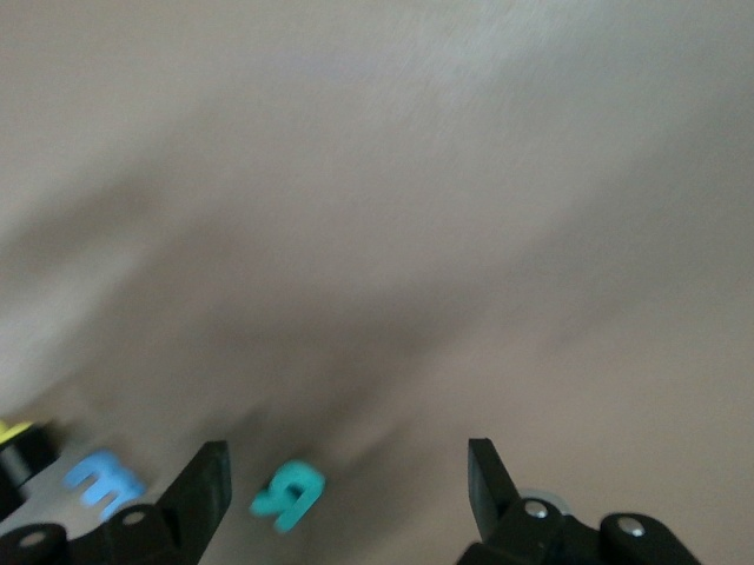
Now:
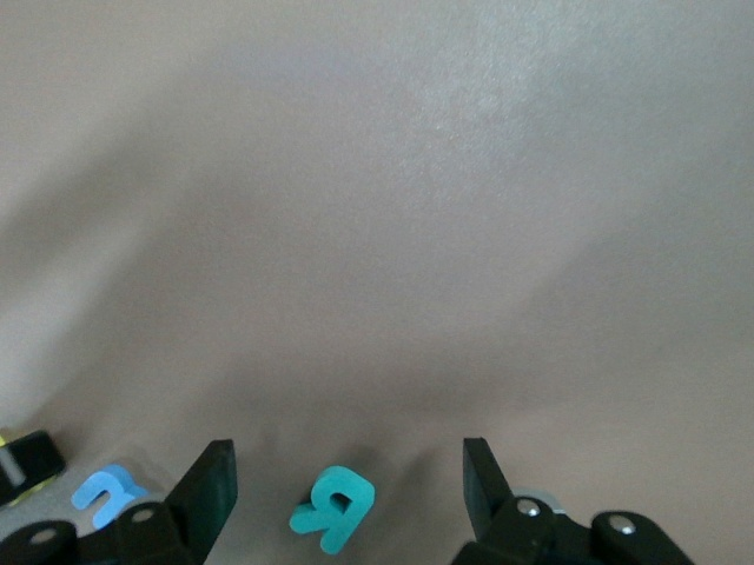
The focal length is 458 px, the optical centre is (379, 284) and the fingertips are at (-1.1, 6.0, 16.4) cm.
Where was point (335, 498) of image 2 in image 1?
[290, 489]
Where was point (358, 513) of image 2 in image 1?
[310, 500]
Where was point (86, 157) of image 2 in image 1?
[90, 179]
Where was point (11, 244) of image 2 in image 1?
[11, 261]
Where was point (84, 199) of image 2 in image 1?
[87, 219]
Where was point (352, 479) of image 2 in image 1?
[307, 474]
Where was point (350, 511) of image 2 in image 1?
[302, 499]
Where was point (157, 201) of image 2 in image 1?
[159, 216]
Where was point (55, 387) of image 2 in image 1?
[52, 383]
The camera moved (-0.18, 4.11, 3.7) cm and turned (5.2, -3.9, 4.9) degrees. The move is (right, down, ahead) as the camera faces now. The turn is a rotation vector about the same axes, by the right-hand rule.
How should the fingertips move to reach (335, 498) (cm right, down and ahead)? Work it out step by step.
In image 1: (290, 489)
Lens distortion: small
Without the rotation = (290, 489) rotated by (-5.2, 3.9, -4.9) degrees = (339, 545)
Parallax in y = 545 - 498 = 47 px
Pixels from centre = 545 - 284 = 261 px
Depth = (focal length · move down - pixels from centre · move ahead) / parallax = (458 · 4.11 - 261 · 3.7) / 47 = (1882.38 - 965.7) / 47 = 916.68 / 47 = 19.5 cm
Right of the camera = (x - centre x) · depth / focal length = (335 - 379) · 19.5 / 458 = -1.9 cm
Down from the camera = (y - centre y) · depth / focal length = (498 - 284) · 19.5 / 458 = 9.1 cm
From the fingertips = (right, down, depth) - fingertips = (-1.9, 9.1, 19.5) - (-1.1, 6.0, 16.4) = (-0.8, 3.1, 3.1) cm
Is that point where the fingertips would close? no
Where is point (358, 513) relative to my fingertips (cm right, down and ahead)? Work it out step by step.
In image 1: (310, 500)
Lens distortion: small
Without the rotation = (310, 500) rotated by (-5.2, 3.9, -4.9) degrees = (360, 556)
Parallax in y = 556 - 513 = 43 px
Pixels from centre = 556 - 284 = 272 px
Depth = (focal length · move down - pixels from centre · move ahead) / parallax = (458 · 4.11 - 272 · 3.7) / 43 = (1882.38 - 1006.4) / 43 = 875.98 / 43 = 20.4 cm
Right of the camera = (x - centre x) · depth / focal length = (358 - 379) · 20.4 / 458 = -0.9 cm
Down from the camera = (y - centre y) · depth / focal length = (513 - 284) · 20.4 / 458 = 10.2 cm
From the fingertips = (right, down, depth) - fingertips = (-0.9, 10.2, 20.4) - (-1.1, 6.0, 16.4) = (0.2, 4.2, 4.0) cm
Is that point where the fingertips would close? no
